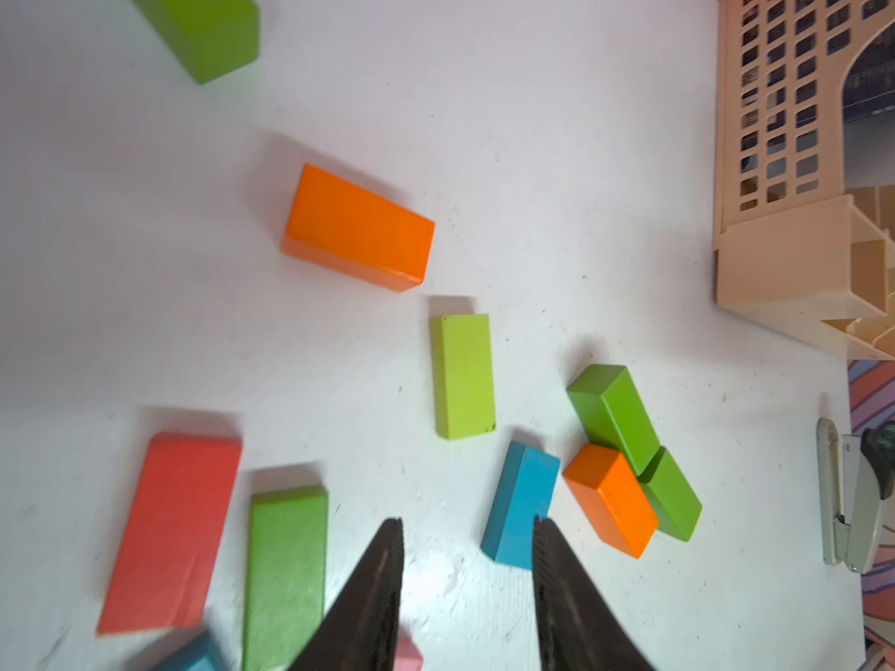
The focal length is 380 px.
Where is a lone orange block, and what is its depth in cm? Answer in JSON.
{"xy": [357, 227], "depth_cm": 15.9}
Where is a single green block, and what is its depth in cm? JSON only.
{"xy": [287, 574], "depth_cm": 15.5}
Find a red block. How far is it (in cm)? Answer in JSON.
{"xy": [173, 529], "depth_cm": 13.6}
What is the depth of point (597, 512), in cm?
23.9
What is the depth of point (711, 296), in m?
0.349
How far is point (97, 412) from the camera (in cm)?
13.8
